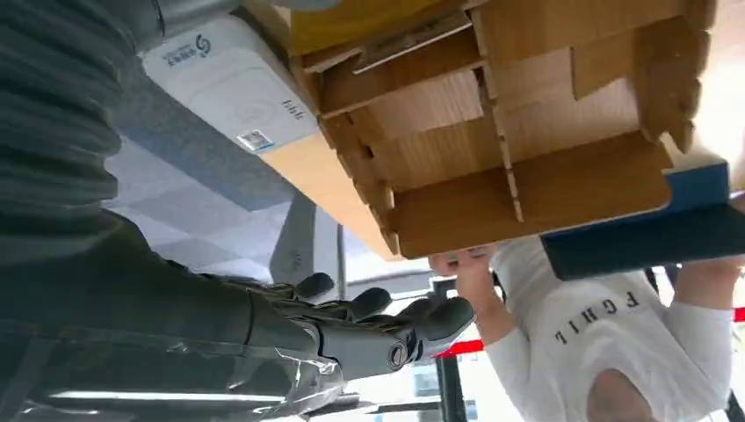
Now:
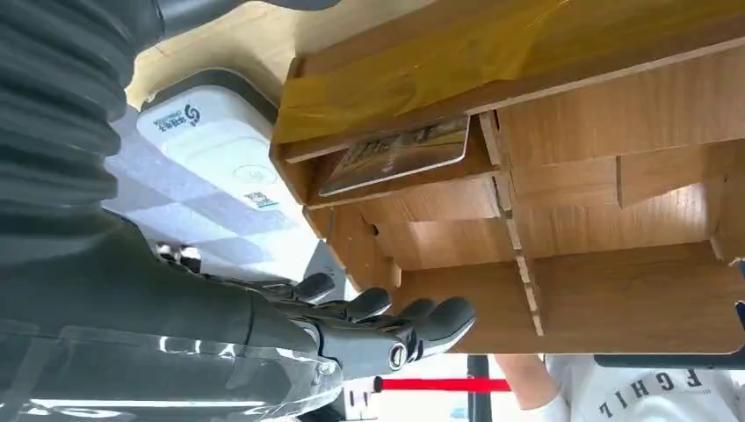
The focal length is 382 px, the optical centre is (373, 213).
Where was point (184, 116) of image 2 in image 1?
[194, 48]
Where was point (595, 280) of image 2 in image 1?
[558, 172]
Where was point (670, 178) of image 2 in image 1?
[610, 69]
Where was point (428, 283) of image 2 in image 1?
[418, 201]
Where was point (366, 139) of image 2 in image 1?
[378, 41]
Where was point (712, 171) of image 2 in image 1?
[638, 64]
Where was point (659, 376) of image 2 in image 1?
[604, 303]
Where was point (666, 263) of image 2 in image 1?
[611, 150]
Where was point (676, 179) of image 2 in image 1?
[614, 71]
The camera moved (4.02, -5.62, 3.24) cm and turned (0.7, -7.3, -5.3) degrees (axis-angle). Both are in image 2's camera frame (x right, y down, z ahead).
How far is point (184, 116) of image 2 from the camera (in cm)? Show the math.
In image 1: (194, 48)
Lens distortion: small
Without the rotation = (194, 48) rotated by (-0.7, 7.3, 5.3) degrees = (266, 48)
Parallax in x = 266 - 184 = 82 px
Pixels from centre = 266 - 373 = -107 px
Depth = (focal length * move right - pixels from centre * move ahead) / parallax = (382 * 4.02 - (-107) * 3.24) / 82 = (1535.64 - (-346.68)) / 82 = 1882.32 / 82 = 23.0 cm
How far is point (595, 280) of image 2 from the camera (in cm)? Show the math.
In image 1: (558, 172)
Lens distortion: small
Without the rotation = (558, 172) rotated by (-0.7, 7.3, 5.3) degrees = (625, 195)
Parallax in y = 195 - 280 = -85 px
Pixels from centre = 195 - 213 = -18 px
Depth = (focal length * move down - pixels from centre * move ahead) / parallax = (382 * (-5.62) - (-18) * 3.24) / (-85) = (-2146.84 - (-58.32)) / (-85) = -2088.52 / (-85) = 24.6 cm
